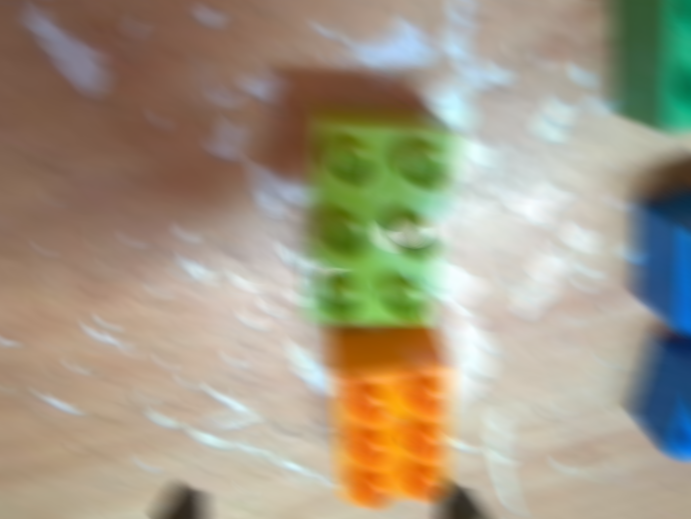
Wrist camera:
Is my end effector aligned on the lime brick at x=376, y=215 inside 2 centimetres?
No.
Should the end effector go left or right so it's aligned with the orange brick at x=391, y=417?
Right.
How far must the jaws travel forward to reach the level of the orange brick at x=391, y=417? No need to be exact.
4 centimetres.
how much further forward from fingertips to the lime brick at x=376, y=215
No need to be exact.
4 centimetres.
